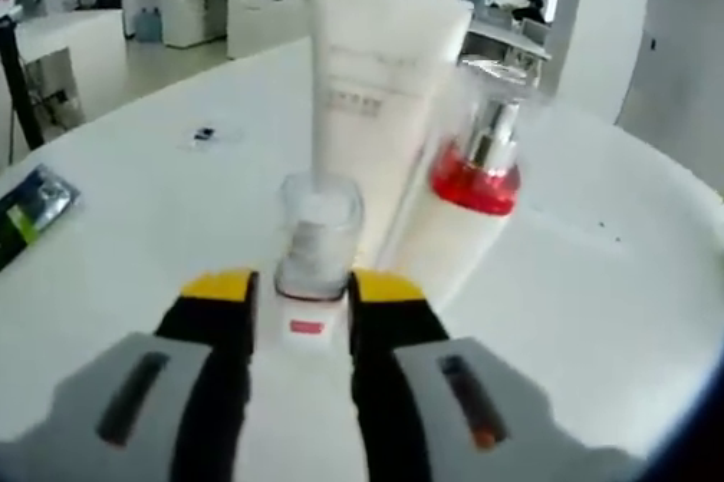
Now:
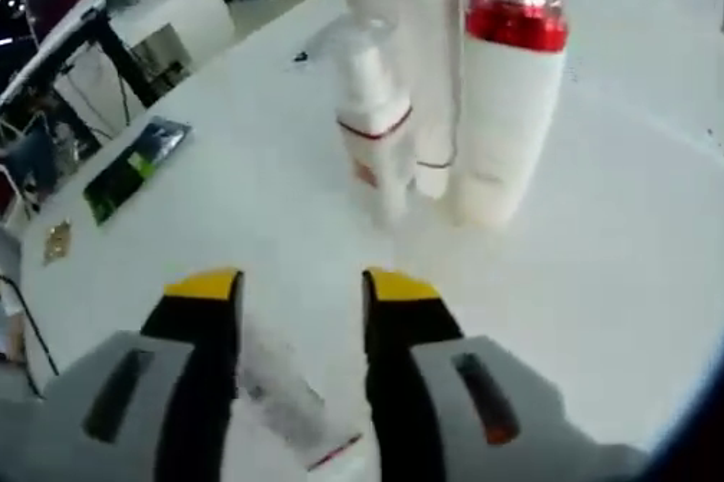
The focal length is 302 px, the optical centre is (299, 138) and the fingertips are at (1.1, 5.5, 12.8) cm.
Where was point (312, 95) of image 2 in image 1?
[214, 184]
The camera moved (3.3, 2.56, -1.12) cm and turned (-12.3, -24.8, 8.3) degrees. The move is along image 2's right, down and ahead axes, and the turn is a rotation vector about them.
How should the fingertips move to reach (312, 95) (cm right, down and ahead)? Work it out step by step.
In image 1: (214, 184)
Lens distortion: too large to triangulate
Depth ≈ 30.1 cm
Right of the camera = (x − centre x) × depth ÷ focal length = (312 − 299) × 30.1 ÷ 302 = 1.3 cm
Down from the camera = (y − centre y) × depth ÷ focal length = (95 − 138) × 30.1 ÷ 302 = -4.3 cm
From the fingertips = (right, down, depth) − fingertips = (1.3, -4.3, 30.1) − (1.1, 5.5, 12.8) = (0.2, -9.8, 17.3) cm
If I closed now, would that point be between the fingertips? no
